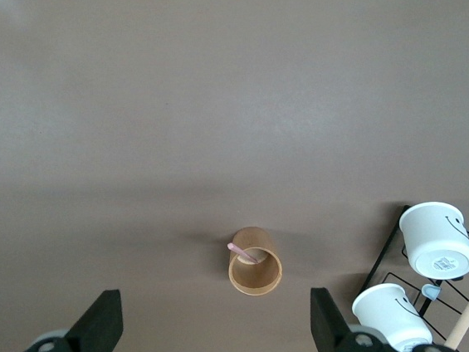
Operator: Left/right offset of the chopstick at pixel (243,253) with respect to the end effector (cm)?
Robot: 2 cm right
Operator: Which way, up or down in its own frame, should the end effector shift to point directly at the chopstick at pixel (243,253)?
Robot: down
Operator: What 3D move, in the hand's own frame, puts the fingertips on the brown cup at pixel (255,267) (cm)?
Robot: 5 cm right, 16 cm down and 41 cm forward
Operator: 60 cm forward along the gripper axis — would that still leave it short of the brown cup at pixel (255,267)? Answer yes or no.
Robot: no
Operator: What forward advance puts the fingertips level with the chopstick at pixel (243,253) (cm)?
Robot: 31 cm
